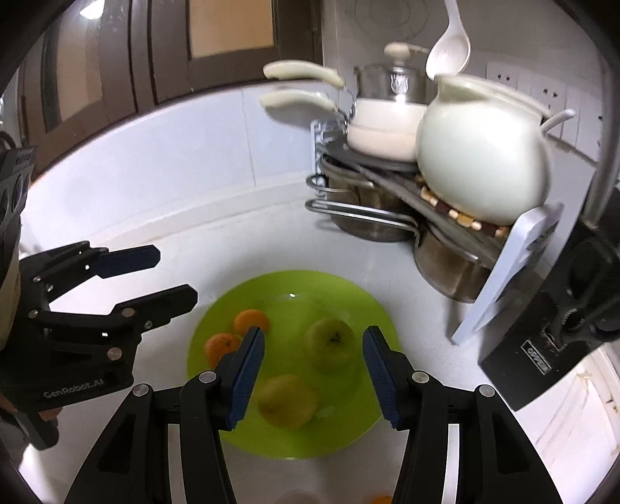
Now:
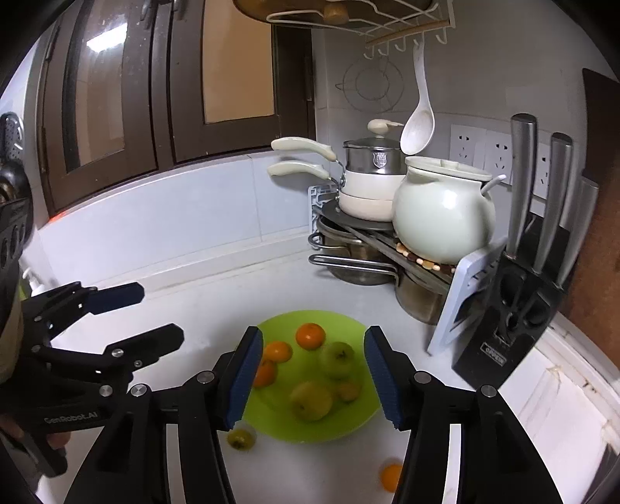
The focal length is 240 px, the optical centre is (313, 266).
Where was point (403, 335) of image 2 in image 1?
[420, 312]
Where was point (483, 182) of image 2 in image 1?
[543, 117]
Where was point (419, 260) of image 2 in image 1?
[452, 212]
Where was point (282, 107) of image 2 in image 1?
[282, 37]
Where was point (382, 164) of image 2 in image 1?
[402, 89]
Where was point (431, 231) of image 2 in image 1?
[473, 170]
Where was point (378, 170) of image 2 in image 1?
[397, 96]
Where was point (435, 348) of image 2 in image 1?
[464, 335]
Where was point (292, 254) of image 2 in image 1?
[290, 201]
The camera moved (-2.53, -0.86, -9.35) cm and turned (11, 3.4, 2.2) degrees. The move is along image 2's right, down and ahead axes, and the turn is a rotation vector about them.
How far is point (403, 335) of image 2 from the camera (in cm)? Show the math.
In image 1: (420, 312)
Lens distortion: too large to triangulate
Depth ~ 35.7 cm
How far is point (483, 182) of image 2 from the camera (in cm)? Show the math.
In image 1: (543, 117)
Lens distortion: too large to triangulate
Depth ~ 22.3 cm
